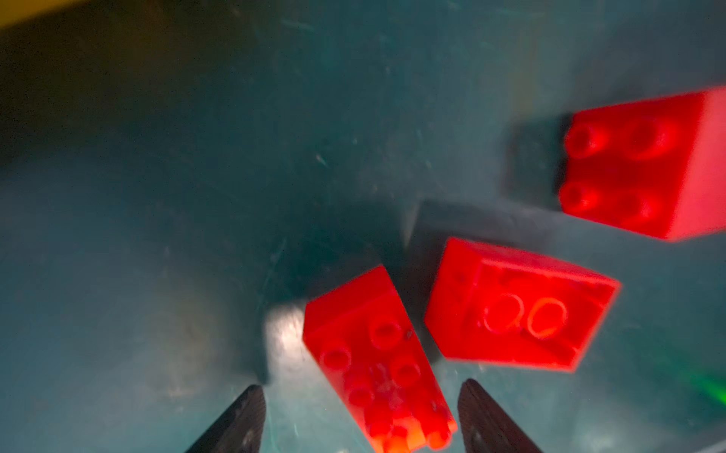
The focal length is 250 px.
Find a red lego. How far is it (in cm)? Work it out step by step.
Position in the image: (359, 335)
Opposite edges: (337, 393), (423, 350)
Size in the image = √((423 - 337)² + (393 - 350)²) = 96 px
Physical size ≈ 3.1 cm
Depth = focal length · physical size / size in the image = 250 · 3.1 / 96 = 8.1 cm
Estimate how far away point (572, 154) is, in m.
0.08
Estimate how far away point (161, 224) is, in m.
0.08
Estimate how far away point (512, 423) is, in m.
0.07
